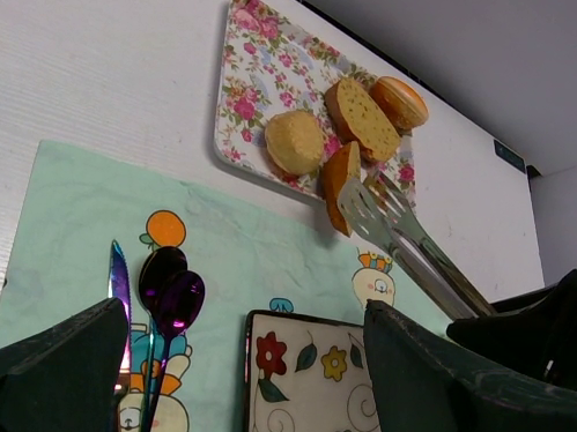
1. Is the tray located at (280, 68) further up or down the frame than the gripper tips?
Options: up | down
up
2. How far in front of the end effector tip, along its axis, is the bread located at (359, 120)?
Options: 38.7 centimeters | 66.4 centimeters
38.7 centimeters
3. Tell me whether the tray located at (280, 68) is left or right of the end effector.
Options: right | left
right
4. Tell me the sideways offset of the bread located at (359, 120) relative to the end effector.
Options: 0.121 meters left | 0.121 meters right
0.121 meters right
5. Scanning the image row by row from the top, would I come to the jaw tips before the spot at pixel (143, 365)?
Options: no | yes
yes
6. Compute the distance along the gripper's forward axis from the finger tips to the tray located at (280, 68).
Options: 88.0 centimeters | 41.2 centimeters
41.2 centimeters
